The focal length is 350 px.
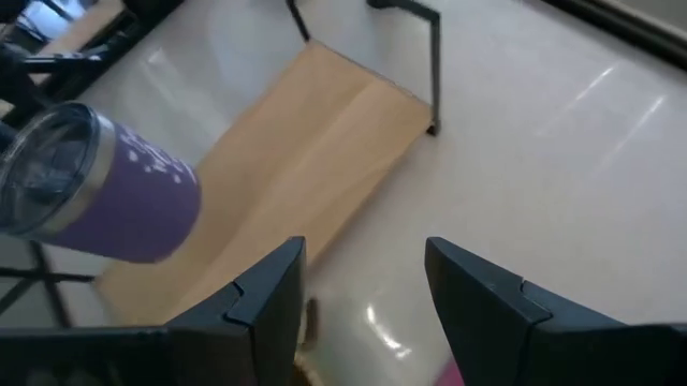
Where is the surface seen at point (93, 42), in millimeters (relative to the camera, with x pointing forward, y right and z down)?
(618, -442, -268)

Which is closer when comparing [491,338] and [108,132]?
[491,338]

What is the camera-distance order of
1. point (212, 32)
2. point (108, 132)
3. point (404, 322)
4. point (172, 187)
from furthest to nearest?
point (212, 32)
point (404, 322)
point (172, 187)
point (108, 132)

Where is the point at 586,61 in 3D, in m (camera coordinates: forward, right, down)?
(0.391, 0.277, -0.148)

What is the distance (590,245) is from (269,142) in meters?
0.351

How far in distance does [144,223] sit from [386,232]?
0.775ft

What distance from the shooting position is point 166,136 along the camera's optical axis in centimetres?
52.0

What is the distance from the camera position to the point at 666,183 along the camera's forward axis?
33.4 cm

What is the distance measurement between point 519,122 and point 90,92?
26.50 inches

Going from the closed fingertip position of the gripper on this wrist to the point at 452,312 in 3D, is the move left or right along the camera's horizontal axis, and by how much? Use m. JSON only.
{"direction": "right", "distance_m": 0.018}

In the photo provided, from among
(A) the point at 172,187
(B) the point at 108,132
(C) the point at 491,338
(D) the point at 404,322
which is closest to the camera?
(C) the point at 491,338

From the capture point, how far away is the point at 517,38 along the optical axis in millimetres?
423

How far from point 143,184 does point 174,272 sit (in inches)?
6.39

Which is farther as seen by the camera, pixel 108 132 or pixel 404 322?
pixel 404 322

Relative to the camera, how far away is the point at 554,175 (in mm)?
363

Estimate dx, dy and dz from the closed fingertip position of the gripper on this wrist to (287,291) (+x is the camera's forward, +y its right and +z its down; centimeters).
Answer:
(-3.1, -2.3, 0.3)

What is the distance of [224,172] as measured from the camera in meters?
0.414

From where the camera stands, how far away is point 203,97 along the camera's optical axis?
527 millimetres

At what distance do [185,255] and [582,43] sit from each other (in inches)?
20.16

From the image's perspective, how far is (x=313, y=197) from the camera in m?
0.367

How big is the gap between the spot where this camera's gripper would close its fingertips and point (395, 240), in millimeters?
280

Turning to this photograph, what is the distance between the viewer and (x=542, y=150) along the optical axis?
373 millimetres

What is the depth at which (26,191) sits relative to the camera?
236 mm

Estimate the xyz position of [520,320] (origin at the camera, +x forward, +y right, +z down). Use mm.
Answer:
(62, 32, 23)

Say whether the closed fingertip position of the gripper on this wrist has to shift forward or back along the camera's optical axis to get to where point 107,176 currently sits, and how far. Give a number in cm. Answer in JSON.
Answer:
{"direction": "forward", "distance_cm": 12.2}

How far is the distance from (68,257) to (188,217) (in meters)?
0.328

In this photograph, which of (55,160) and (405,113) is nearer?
(55,160)
